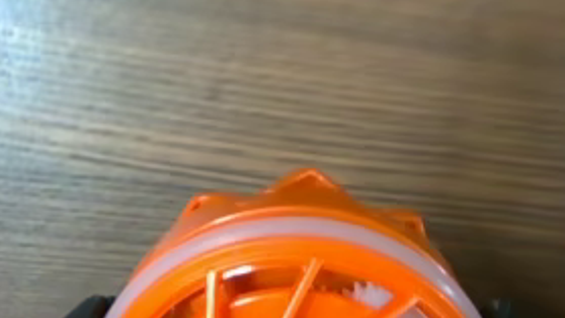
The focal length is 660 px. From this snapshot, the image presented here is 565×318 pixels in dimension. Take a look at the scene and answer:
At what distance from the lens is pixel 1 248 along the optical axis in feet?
0.648

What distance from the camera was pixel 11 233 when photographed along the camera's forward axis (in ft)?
0.647

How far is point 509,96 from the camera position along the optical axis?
0.199m

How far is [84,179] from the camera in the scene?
7.74 inches

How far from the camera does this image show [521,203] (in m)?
0.201

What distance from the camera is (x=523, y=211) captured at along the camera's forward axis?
20.1 cm

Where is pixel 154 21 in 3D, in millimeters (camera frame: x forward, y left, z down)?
(195, 38, -41)

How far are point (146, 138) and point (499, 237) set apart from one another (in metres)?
0.110

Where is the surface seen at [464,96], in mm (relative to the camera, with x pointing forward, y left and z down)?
(198, -56, -19)

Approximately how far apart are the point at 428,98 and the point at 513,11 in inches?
1.50

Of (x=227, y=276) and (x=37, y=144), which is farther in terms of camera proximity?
(x=37, y=144)

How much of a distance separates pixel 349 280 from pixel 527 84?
0.141 meters

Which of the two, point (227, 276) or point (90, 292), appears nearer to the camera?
point (227, 276)

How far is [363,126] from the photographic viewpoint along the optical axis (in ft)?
0.650

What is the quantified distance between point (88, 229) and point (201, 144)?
41 millimetres

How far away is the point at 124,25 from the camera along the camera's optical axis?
194mm

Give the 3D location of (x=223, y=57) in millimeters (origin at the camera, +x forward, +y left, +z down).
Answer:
(196, 17, -31)

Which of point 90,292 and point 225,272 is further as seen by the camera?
point 90,292

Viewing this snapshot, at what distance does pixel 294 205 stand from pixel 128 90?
0.404 ft

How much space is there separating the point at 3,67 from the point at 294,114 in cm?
8.7

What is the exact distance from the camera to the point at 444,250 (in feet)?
0.659
